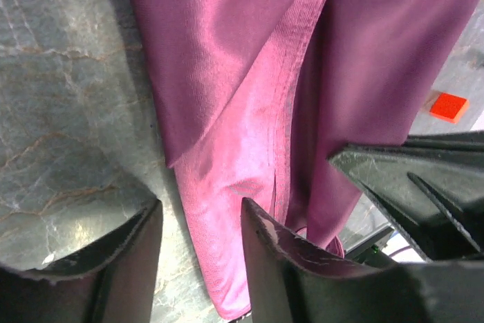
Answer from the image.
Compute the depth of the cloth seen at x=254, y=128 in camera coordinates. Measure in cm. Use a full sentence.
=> The z-distance from the camera to the cloth seen at x=254, y=128 is 15.3cm.
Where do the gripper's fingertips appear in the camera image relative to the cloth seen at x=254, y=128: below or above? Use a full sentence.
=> In the camera image, the gripper's fingertips are below the cloth seen at x=254, y=128.
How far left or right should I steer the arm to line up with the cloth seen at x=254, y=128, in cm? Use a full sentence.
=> In the left-right direction, the cloth seen at x=254, y=128 is displaced from the claw by 2.8cm right.
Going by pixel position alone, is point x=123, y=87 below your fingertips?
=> No.
